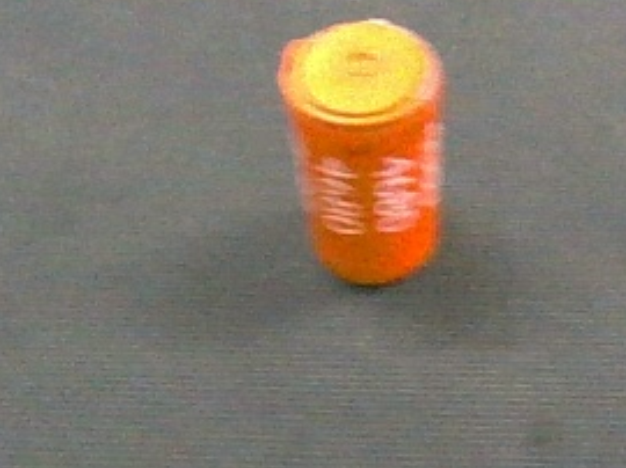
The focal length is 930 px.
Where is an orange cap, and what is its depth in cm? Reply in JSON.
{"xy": [362, 151], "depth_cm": 25.5}
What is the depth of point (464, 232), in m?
0.321
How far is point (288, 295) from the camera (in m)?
0.313
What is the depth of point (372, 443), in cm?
28.6
